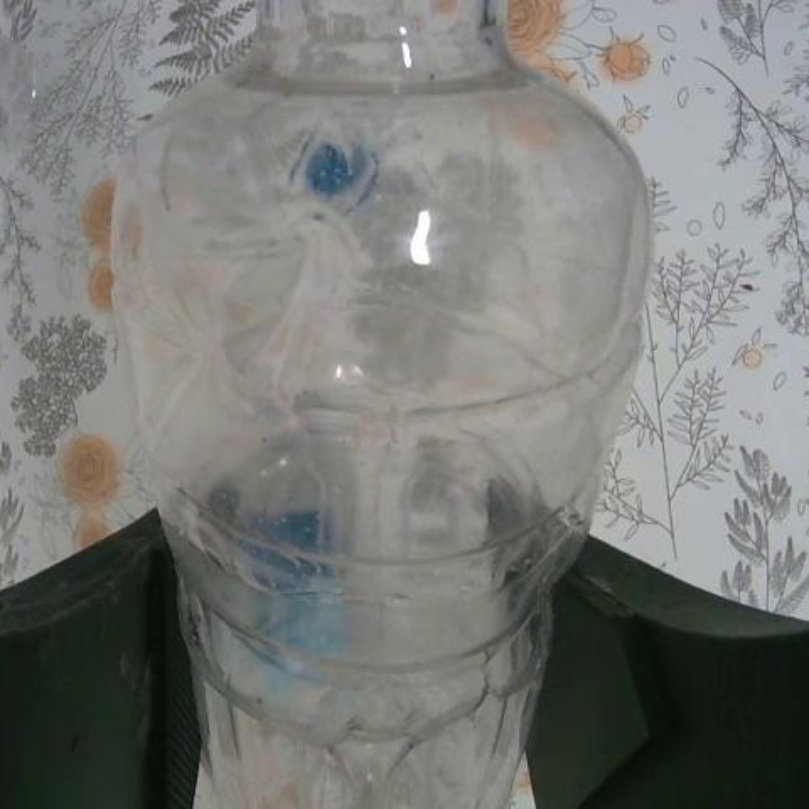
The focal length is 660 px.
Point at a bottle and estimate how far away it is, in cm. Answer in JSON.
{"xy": [385, 235], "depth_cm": 32.7}
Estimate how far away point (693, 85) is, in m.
0.293
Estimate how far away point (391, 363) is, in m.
0.317
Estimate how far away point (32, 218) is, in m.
0.390
